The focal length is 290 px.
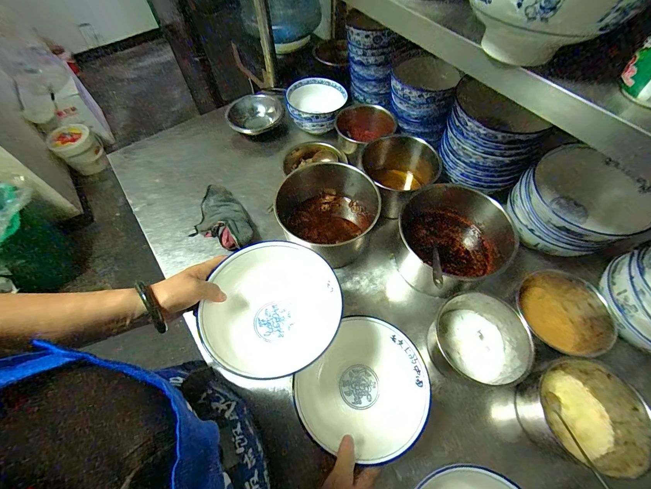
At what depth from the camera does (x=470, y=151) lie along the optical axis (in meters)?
0.586

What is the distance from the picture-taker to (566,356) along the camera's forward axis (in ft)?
1.508

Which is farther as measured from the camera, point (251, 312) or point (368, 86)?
point (368, 86)

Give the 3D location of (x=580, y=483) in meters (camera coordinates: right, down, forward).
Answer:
(0.438, 0.411, 0.505)

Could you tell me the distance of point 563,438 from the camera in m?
0.457

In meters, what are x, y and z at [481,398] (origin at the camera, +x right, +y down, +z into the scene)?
(0.267, 0.264, 0.503)

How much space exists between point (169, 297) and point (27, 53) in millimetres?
2650

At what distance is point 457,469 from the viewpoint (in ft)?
1.253

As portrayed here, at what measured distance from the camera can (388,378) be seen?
1.639 ft

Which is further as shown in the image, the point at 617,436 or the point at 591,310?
the point at 591,310

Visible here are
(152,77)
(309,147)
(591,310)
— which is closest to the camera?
(591,310)

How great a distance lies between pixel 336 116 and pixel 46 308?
2.262ft

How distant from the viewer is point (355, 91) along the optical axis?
32.32 inches

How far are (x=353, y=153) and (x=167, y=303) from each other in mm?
564

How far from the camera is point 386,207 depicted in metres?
0.667

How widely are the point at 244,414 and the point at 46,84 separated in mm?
2429

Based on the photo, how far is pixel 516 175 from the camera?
593 millimetres

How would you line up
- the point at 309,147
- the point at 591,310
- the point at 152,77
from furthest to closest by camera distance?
1. the point at 152,77
2. the point at 309,147
3. the point at 591,310

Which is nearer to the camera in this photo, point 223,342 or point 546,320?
point 223,342

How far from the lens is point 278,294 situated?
482 mm

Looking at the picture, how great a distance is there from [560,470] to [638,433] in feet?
0.561

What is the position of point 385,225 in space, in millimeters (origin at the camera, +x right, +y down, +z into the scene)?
(159, -51, 776)

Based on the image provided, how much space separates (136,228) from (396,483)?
1.797m
